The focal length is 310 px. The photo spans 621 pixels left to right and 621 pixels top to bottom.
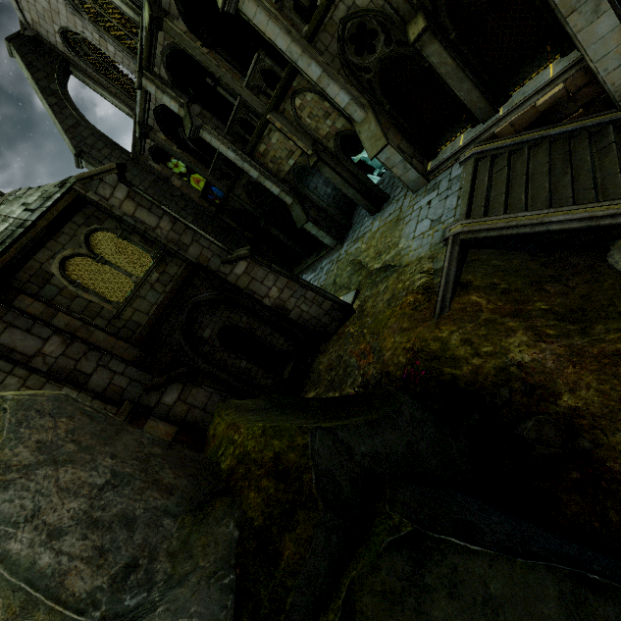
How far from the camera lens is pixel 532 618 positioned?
256 centimetres

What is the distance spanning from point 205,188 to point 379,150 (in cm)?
1168

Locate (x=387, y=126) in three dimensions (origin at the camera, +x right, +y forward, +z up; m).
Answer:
(2.94, 12.05, 7.08)

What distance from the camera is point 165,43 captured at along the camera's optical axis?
13018mm

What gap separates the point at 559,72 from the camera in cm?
883

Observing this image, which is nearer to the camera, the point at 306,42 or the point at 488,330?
the point at 488,330

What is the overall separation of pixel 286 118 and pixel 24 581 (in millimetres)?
15275

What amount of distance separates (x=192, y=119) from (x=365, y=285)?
36.9ft

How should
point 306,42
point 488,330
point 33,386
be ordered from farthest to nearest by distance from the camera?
1. point 306,42
2. point 488,330
3. point 33,386

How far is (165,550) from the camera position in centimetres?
305

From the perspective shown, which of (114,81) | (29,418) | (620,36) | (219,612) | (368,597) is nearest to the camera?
(368,597)

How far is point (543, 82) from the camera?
30.1 ft

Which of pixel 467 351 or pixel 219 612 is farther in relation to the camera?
pixel 467 351

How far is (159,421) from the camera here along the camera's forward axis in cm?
664

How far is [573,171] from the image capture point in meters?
8.69

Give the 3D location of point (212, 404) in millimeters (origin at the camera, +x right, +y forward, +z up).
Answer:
(-2381, 7631, -2286)

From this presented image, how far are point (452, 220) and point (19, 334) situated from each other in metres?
11.3

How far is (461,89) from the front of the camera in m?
10.3

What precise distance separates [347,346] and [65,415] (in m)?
7.77

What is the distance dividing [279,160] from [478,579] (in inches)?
643

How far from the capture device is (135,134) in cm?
1881

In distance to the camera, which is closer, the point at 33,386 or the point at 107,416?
the point at 107,416

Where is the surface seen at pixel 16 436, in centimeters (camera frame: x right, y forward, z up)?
(-282, 301, -120)
